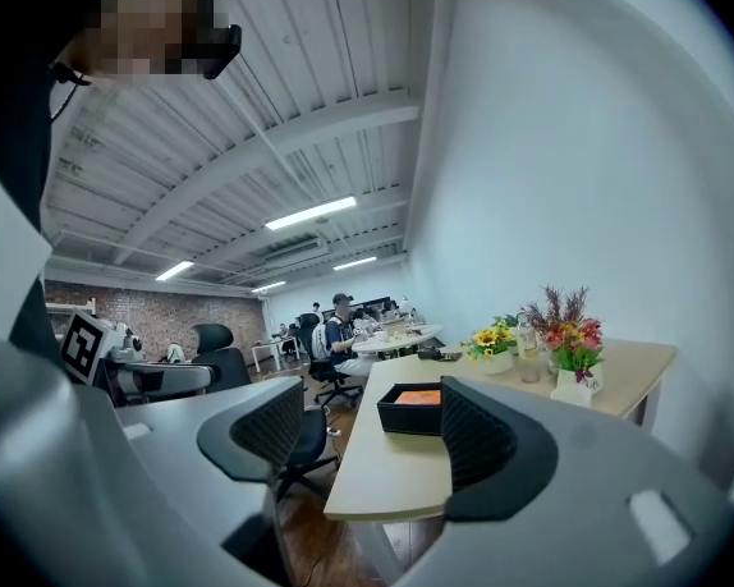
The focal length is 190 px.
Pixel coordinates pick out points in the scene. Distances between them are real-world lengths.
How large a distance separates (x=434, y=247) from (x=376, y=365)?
236.8 cm

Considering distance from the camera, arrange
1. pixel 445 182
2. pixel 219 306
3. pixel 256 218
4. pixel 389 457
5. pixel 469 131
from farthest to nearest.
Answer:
pixel 219 306
pixel 256 218
pixel 445 182
pixel 469 131
pixel 389 457

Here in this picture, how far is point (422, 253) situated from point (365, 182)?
184.8 centimetres

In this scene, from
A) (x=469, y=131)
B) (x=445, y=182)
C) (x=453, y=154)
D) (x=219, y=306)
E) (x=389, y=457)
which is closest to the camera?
(x=389, y=457)

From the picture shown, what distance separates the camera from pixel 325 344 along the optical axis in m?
2.26

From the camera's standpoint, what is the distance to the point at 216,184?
1.58 meters

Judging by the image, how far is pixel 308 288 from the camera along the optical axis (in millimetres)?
5531

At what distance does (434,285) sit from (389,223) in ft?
6.95

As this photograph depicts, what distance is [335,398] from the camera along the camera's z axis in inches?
96.58

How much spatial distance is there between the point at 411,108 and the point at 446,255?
5.889ft

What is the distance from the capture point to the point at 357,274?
5.50 meters

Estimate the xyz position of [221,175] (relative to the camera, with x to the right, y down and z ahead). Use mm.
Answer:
(-1493, -1185, 1494)

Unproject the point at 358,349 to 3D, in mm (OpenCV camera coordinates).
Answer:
(-82, 549, 1835)

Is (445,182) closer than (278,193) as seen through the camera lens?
Yes

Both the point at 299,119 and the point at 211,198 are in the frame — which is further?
the point at 211,198

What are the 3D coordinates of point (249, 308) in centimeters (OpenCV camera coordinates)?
(-407.6, 56.1, 612.4)

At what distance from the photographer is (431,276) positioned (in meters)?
3.65

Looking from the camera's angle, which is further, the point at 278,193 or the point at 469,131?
the point at 278,193

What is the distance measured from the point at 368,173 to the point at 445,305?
8.184 ft

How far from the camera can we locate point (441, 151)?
1.53 m

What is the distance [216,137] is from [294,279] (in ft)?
14.14

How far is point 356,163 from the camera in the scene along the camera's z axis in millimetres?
2341

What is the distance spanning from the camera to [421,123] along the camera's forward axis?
55.98 inches
